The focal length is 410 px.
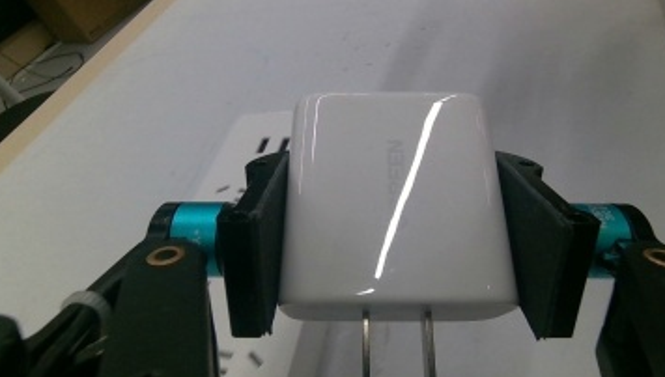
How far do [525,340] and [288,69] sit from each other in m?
0.271

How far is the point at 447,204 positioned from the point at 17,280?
0.986 ft

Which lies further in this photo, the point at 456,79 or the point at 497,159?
the point at 456,79

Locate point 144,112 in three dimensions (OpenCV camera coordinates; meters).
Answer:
(-0.165, -0.067, 0.363)

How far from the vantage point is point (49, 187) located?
0.330 m

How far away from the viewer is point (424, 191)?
9.0 cm

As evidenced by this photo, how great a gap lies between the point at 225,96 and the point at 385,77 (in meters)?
0.137

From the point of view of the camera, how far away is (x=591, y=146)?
0.218 meters

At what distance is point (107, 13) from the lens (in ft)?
7.310

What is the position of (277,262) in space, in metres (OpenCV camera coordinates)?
(-0.011, 0.016, 0.087)

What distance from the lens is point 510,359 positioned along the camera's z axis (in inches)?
6.54

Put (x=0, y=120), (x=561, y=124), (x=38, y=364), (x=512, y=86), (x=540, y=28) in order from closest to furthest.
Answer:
1. (x=38, y=364)
2. (x=561, y=124)
3. (x=512, y=86)
4. (x=540, y=28)
5. (x=0, y=120)

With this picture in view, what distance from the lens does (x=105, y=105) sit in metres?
0.389

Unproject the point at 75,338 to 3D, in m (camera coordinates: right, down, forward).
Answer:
(-0.040, 0.023, 0.065)

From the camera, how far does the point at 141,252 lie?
72 mm

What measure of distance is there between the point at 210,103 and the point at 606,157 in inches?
11.40

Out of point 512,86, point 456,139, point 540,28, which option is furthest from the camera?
point 540,28

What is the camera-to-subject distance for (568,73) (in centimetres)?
25.7

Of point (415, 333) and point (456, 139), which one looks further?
point (415, 333)

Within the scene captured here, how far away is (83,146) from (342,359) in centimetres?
29.8

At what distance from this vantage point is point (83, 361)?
0.064 meters

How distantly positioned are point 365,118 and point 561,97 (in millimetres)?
204

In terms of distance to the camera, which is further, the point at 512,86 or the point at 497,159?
the point at 512,86
